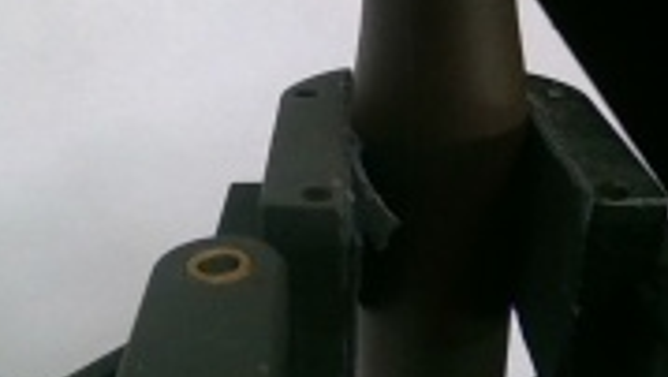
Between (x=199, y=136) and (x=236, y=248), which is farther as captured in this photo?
(x=199, y=136)

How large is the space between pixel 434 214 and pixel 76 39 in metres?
0.178

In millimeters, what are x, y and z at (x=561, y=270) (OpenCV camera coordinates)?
(23, 8, 83)

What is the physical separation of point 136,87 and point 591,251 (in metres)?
0.192

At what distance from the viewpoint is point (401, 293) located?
0.308 feet

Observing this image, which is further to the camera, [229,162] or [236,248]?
[229,162]

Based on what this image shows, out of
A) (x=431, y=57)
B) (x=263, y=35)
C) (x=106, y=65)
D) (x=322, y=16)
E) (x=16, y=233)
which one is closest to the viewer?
(x=431, y=57)

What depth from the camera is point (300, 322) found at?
0.264ft

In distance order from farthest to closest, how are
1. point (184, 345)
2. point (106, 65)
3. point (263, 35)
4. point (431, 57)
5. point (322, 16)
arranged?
point (322, 16) > point (263, 35) > point (106, 65) > point (431, 57) > point (184, 345)

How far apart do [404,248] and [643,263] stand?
0.026 metres

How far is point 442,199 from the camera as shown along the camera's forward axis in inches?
3.56

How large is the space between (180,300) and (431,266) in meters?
0.034

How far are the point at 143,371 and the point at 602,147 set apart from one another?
0.052m

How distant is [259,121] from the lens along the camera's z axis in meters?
0.271

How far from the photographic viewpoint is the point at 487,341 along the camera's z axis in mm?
99

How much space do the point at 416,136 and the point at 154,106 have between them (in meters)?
0.172

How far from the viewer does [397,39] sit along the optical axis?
0.285 ft

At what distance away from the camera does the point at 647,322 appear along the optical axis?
3.11 inches

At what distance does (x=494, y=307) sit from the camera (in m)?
0.098

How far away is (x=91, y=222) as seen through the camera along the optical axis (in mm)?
220

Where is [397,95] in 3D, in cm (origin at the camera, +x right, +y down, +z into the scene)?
(0.7, -1.0, 8.9)

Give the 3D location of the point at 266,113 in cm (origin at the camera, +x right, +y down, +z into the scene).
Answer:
(-2.3, -2.6, 27.5)
